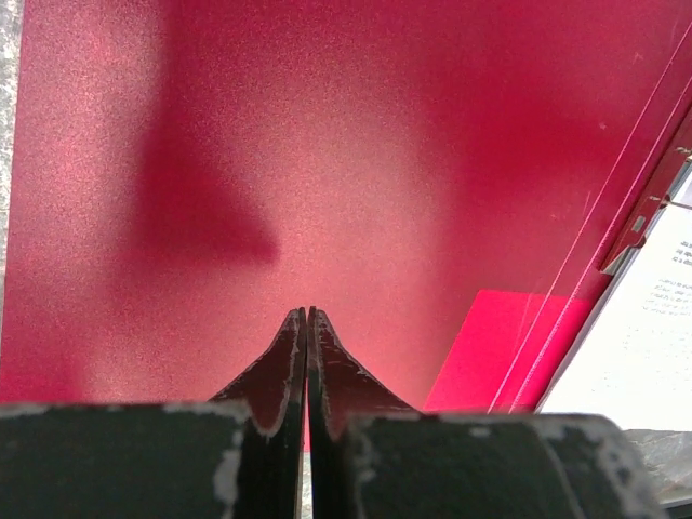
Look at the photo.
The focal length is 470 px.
The 3D distance between the spot at pixel (637, 114) and the spot at pixel (144, 318) comes to 0.225 m.
Straight-line distance, the spot at pixel (582, 32) to the spot at pixel (541, 22): 0.021 m.
In the depth comparison of the spot at pixel (201, 233) and the spot at pixel (588, 297), the closer one is the spot at pixel (201, 233).
The camera sees the spot at pixel (355, 328) at a depth of 0.204 m.
Between the spot at pixel (144, 318) and the spot at pixel (637, 114), the object deeper in the scene is the spot at pixel (637, 114).
